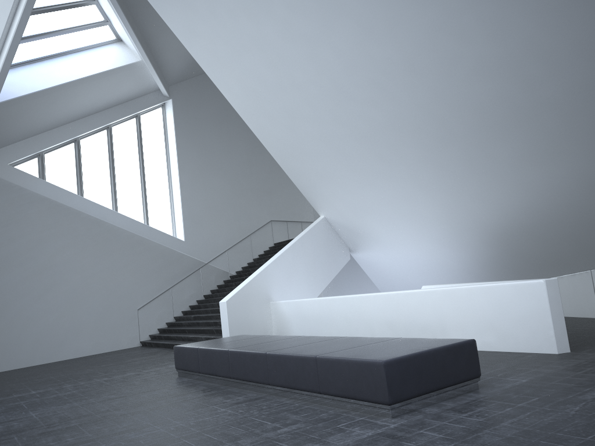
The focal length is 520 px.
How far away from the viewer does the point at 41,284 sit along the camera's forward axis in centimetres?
1582

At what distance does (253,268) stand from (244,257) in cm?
116

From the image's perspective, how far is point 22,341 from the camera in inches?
596

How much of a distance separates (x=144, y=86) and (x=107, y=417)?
600 inches

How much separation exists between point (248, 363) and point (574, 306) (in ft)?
27.3

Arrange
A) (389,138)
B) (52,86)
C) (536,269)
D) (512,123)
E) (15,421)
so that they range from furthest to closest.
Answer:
(52,86) > (536,269) > (389,138) > (512,123) > (15,421)

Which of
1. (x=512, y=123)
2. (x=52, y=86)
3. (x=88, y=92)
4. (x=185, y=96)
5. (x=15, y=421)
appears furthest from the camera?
(x=185, y=96)

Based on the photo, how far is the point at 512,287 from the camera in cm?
809

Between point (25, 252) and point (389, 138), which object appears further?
point (25, 252)

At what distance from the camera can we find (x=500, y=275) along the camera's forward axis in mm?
13922

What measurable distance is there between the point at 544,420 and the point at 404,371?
4.37ft

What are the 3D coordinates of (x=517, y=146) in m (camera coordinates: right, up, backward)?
(3.95, 1.38, -9.25)

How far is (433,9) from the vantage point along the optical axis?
306 inches

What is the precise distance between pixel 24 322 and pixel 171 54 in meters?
10.5

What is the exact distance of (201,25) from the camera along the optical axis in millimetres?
11872

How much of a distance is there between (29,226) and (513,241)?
1383 centimetres

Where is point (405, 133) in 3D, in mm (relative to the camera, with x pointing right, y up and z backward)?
(2291, 1885, -10892)

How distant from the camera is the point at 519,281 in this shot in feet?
26.4

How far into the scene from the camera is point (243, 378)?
7.56 m

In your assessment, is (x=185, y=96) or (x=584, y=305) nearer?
(x=584, y=305)

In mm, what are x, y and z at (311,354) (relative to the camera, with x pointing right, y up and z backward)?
(173, -1602, -6273)

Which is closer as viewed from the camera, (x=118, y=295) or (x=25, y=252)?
(x=25, y=252)

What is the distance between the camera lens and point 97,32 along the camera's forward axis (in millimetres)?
16746
